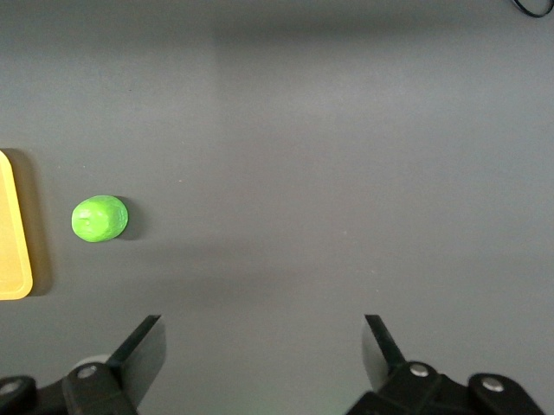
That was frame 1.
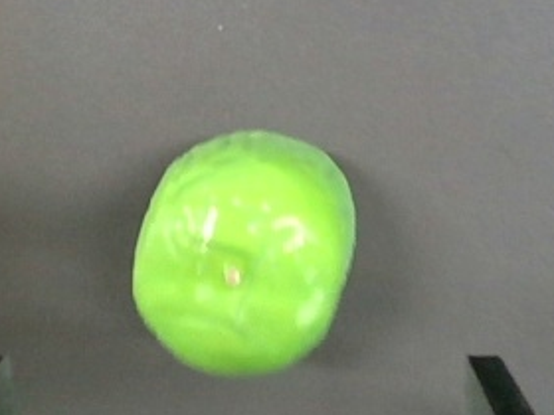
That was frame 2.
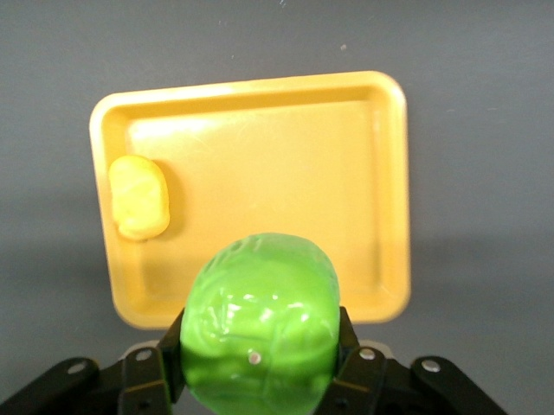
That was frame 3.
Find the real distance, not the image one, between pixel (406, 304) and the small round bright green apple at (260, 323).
around 31.8 cm
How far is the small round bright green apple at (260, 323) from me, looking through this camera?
around 12.1 cm
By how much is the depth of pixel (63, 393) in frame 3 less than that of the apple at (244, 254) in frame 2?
12.4 cm
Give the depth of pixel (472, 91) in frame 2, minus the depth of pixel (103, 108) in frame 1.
-27.3 cm
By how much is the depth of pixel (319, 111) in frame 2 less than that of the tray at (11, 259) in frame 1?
32.0 cm
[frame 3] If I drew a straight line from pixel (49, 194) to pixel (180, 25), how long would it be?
around 25.0 cm
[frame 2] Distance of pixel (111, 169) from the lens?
around 28.5 cm
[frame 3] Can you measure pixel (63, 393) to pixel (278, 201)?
around 29.7 cm
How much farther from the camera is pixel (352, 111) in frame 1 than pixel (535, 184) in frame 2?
26.1 cm
